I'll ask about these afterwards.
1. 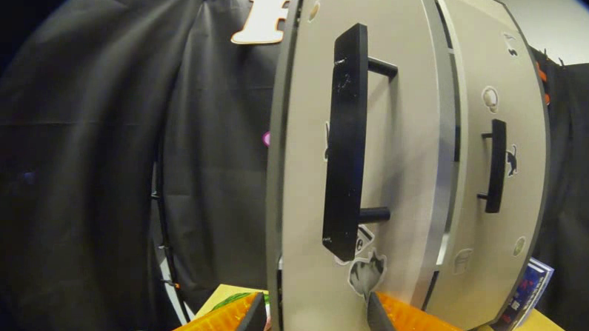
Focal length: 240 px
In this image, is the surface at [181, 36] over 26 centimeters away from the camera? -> Yes.
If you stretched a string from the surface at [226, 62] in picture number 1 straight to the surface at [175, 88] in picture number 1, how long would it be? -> 18.2 centimeters.
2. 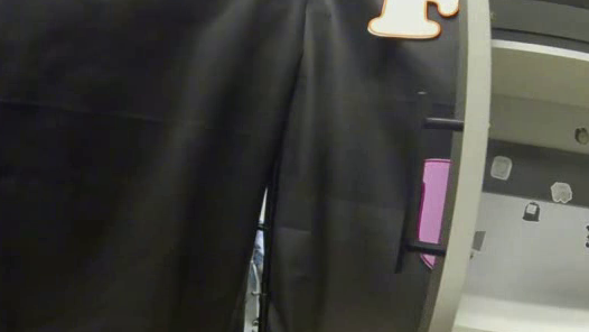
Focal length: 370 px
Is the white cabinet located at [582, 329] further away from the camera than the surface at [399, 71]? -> No.
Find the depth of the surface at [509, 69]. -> 49.2 centimeters.
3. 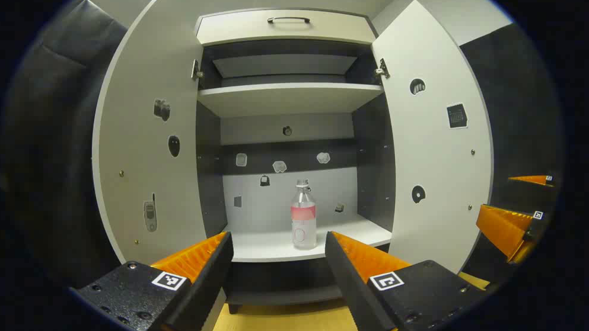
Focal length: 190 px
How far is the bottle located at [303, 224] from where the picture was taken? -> 40.5 centimeters.
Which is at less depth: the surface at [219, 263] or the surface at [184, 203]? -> The surface at [219, 263].
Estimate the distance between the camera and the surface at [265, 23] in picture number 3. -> 35.7 centimeters.
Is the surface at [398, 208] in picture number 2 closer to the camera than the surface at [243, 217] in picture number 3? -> No.
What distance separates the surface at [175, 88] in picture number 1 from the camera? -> 63.6 centimeters.
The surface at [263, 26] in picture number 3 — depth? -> 35.7 centimeters.
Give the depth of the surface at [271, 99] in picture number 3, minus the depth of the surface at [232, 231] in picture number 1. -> -23.9 centimeters.
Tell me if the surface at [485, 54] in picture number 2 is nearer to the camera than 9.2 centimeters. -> No.
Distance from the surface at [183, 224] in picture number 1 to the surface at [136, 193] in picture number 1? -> 20.1 centimeters.
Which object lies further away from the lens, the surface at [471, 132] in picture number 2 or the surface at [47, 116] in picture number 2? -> The surface at [47, 116] in picture number 2.
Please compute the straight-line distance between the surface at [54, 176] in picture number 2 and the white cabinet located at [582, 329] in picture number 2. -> 76.9 centimeters.
